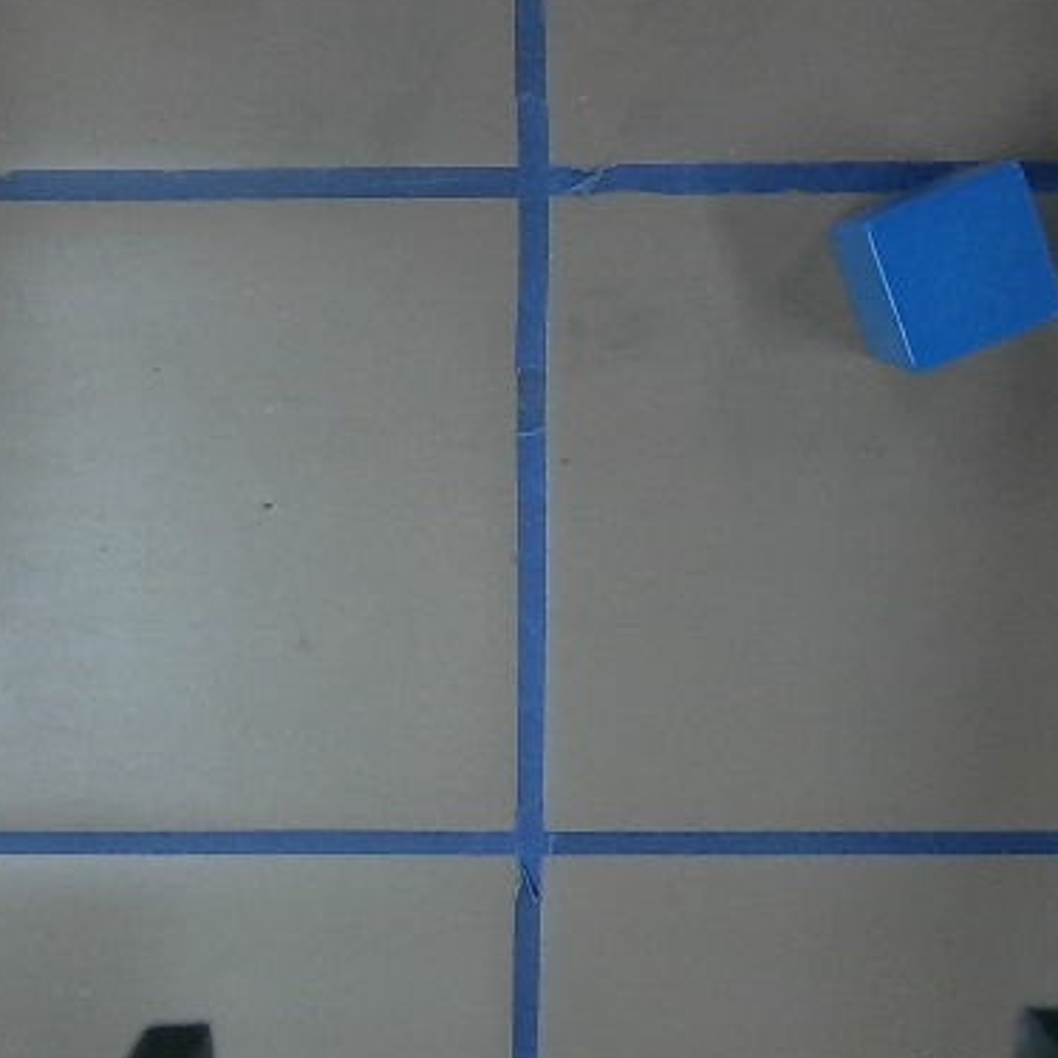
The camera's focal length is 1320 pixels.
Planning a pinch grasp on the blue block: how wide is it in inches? approximately 2.3 inches
